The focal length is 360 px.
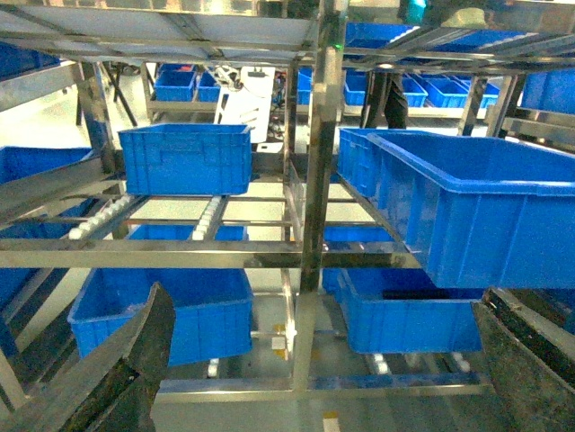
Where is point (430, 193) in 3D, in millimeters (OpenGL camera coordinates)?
(208, 47, -563)

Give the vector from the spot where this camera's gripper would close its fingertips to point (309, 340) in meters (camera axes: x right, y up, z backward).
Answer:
(0.022, -0.232, -0.701)

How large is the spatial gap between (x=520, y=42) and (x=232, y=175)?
2.216 ft

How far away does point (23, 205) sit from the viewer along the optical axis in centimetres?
89.5

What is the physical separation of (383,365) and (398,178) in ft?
1.712

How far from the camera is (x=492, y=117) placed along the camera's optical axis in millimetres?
1283

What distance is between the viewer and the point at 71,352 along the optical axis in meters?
1.017

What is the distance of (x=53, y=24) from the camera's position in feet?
1.964

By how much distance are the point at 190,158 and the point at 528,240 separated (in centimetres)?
74.2

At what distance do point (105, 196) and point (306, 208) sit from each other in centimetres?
76.2

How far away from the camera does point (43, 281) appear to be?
0.976 meters

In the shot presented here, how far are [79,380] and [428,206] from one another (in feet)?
1.847

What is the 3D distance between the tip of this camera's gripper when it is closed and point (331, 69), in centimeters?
49.9

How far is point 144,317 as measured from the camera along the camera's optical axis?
88 mm

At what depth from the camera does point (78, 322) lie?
809mm

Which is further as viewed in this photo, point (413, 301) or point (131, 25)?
point (413, 301)

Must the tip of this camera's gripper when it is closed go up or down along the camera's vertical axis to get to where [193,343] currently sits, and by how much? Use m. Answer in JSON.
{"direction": "down", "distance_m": 0.275}

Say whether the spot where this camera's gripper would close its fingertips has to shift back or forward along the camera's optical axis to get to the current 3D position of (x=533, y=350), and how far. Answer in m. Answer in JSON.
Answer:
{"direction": "back", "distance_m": 0.022}

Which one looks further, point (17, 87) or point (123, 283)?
point (123, 283)

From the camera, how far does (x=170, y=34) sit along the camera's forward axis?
26.02 inches

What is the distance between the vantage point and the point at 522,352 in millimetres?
79

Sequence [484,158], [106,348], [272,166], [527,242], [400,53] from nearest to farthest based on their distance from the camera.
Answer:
[106,348], [527,242], [400,53], [484,158], [272,166]

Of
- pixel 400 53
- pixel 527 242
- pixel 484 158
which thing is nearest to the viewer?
pixel 527 242

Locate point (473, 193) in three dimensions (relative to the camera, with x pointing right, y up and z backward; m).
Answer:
(0.232, 0.041, -0.474)

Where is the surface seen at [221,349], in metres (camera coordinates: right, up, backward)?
(-0.192, -0.326, -0.950)

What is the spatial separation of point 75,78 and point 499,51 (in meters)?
1.116

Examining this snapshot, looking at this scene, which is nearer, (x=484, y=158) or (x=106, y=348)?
(x=106, y=348)
